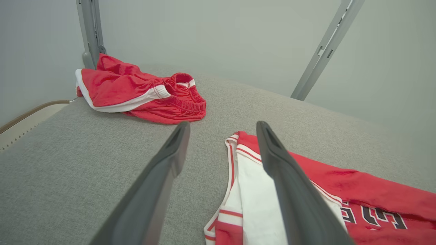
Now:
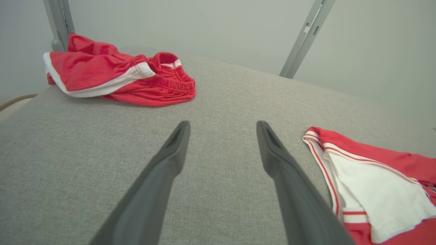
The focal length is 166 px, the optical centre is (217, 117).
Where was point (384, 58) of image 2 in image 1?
[401, 83]
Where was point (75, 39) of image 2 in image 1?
[104, 59]
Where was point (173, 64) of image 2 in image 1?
[188, 83]
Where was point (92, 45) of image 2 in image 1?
[118, 65]
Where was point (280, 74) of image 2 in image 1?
[291, 95]
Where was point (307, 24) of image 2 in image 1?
[321, 47]
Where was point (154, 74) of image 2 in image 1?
[169, 95]
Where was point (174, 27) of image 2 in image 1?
[192, 45]
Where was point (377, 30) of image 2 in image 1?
[394, 56]
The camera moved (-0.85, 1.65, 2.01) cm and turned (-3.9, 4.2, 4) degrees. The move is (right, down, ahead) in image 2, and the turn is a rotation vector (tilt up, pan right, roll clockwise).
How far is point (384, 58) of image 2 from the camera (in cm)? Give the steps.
In image 1: (401, 83)
Lens distortion: too large to triangulate
Estimated depth ≈ 72.5 cm
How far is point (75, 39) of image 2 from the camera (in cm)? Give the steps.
In image 1: (104, 59)
Lens distortion: too large to triangulate
Estimated depth ≈ 28.7 cm
